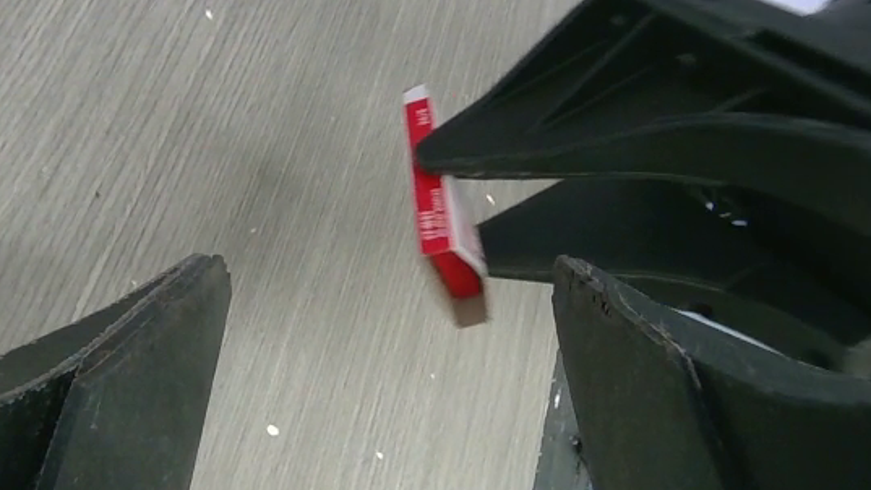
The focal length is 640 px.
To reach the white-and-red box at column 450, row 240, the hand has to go right.
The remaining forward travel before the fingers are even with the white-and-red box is 20 millimetres.
